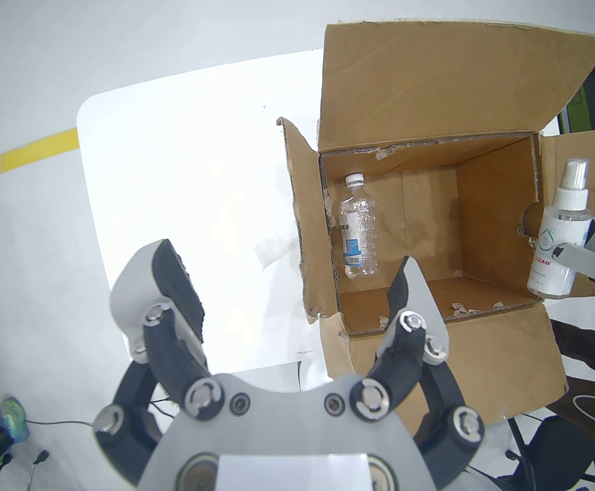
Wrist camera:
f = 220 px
How far is pixel (298,351) from me, looking through this camera? I need it in cm. Tell me briefly. It's 45.0cm away.
I want to know how far pixel (405,240) is from the camera. I need it in cm. Tell me briefly. Close to 43.5cm.
If you measured from the camera, would pixel (90,317) or pixel (200,73) be closer? Tell me briefly. Pixel (200,73) is nearer the lens.
Which one is deeper in the image, pixel (103,289) or pixel (154,146)? Tell me briefly. Pixel (103,289), it's more distant.
i need the depth for pixel (88,268)
I need it in cm. Tell me briefly. I'd say 102.8cm.
